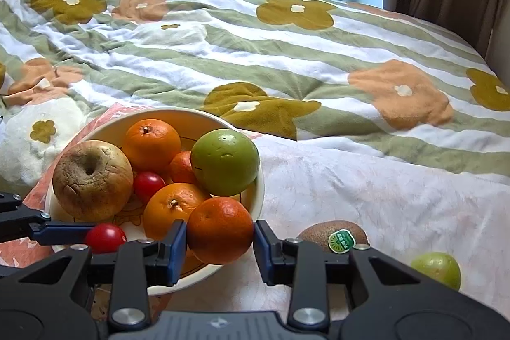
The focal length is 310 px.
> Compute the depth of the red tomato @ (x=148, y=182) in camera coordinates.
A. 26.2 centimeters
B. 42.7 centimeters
A
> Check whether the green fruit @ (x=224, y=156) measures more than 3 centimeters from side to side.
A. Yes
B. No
A
